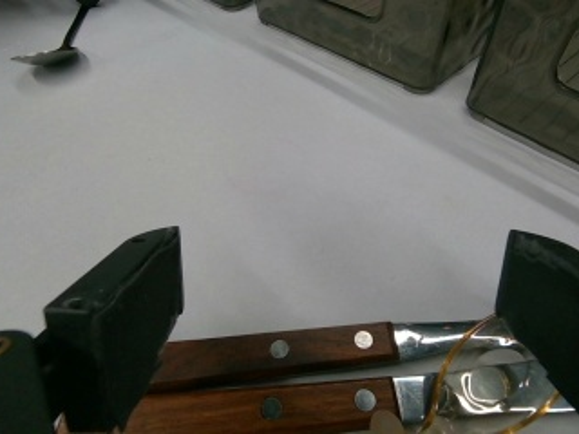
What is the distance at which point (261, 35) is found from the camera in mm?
275

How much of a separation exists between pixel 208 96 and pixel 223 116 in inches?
0.92

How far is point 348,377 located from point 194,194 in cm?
10.5

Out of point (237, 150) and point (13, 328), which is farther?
point (237, 150)

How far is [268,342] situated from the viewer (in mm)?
125

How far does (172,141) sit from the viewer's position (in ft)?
0.68

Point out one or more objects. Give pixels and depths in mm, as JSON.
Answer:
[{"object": "forks", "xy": [297, 371], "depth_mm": 123}]

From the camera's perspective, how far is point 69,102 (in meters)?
0.24

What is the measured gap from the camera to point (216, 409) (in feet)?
0.37

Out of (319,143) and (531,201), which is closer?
(531,201)

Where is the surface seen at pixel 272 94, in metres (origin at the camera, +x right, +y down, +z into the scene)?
(-0.010, -0.071, 0.227)

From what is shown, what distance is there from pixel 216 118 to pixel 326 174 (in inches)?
2.96

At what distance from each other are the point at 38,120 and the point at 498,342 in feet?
0.84

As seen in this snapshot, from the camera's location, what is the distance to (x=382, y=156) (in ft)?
0.62

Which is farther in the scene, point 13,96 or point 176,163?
point 13,96

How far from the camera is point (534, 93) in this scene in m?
0.17

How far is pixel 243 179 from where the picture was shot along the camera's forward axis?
185 millimetres

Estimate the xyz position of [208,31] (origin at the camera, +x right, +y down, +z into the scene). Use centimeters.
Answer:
(-5.8, -13.5, 28.6)
